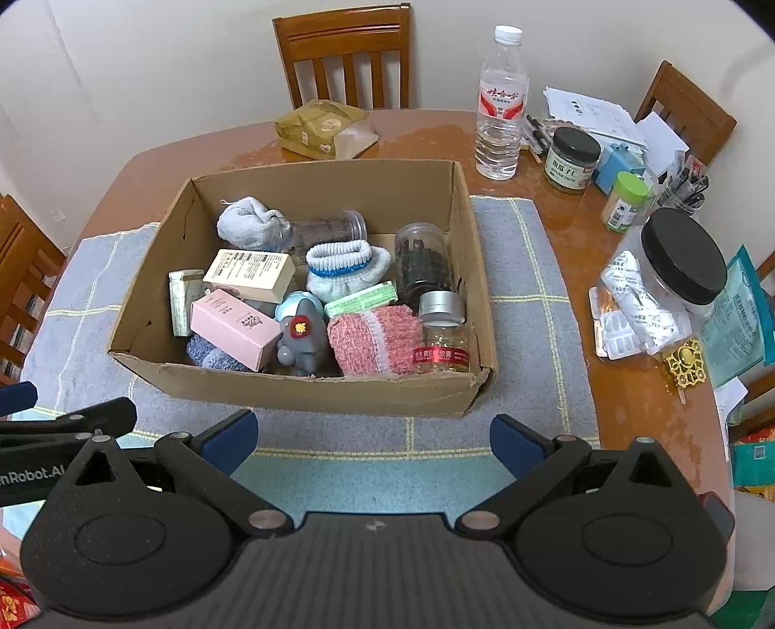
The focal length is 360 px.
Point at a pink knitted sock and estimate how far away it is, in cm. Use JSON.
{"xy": [372, 341], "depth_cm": 28.9}
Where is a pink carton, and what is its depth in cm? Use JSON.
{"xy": [224, 320], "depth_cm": 27.9}
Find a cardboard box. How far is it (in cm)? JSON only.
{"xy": [394, 193], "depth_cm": 34.8}
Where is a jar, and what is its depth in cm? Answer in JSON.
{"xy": [574, 151], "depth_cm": 37.7}
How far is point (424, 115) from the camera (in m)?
0.551
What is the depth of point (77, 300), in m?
0.400
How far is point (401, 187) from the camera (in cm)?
34.0
